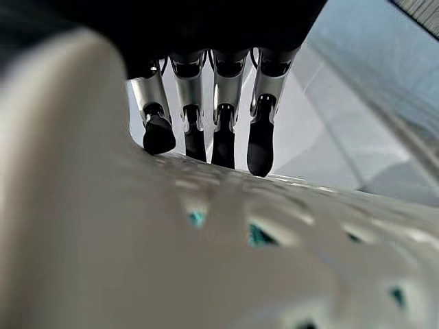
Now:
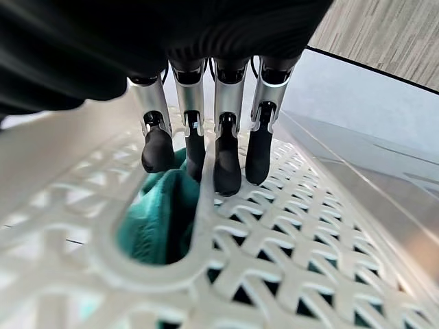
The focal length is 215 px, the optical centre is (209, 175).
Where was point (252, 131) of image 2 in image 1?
on the gripper
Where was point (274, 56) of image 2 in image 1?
on the gripper
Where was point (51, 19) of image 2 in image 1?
on the gripper
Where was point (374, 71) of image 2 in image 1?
out of view
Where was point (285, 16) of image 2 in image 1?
on the gripper
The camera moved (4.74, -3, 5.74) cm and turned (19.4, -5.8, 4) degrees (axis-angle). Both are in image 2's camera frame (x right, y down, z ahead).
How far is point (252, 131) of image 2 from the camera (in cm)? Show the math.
Match in image 1: it moves with the camera, so can't triangulate
Depth ≈ 11.6 cm
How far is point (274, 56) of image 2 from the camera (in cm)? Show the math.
Match in image 1: it moves with the camera, so can't triangulate
Depth ≈ 9.0 cm
